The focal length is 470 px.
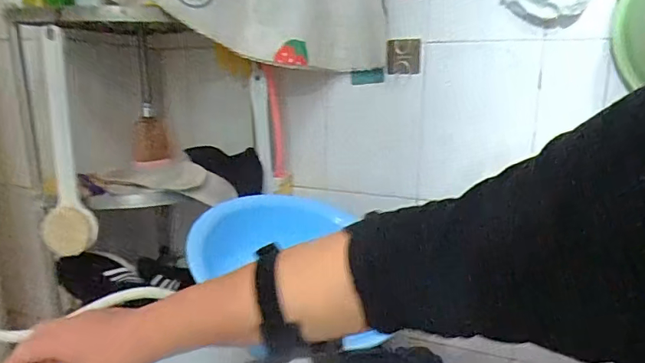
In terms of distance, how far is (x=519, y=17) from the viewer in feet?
2.560

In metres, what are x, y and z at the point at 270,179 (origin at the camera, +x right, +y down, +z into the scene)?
(-0.113, -0.004, 1.011)

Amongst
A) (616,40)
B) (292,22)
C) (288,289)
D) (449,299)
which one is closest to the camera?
(449,299)

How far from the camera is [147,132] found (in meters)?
1.010

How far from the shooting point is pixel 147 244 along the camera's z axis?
1117 mm

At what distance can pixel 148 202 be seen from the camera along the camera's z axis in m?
0.830

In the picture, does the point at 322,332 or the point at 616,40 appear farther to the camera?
the point at 616,40

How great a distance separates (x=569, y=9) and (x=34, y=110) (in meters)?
0.886

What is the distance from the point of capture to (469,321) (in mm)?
303

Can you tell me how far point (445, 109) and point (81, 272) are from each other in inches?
29.70

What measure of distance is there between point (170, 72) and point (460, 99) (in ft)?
2.241

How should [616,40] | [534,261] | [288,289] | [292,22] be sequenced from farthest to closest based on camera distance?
[292,22]
[616,40]
[288,289]
[534,261]

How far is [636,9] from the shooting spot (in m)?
0.708

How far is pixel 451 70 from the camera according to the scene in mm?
875

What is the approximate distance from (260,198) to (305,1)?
373 mm

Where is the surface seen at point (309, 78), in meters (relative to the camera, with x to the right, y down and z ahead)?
(-0.024, -0.196, 0.890)

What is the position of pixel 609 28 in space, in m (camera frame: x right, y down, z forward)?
(0.468, -0.249, 0.764)

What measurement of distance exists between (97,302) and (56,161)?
242 mm

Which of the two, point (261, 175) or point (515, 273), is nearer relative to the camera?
point (515, 273)

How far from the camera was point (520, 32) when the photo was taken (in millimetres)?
799

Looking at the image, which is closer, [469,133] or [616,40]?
[616,40]

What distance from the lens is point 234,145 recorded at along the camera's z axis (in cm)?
132.7

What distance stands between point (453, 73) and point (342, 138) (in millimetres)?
267
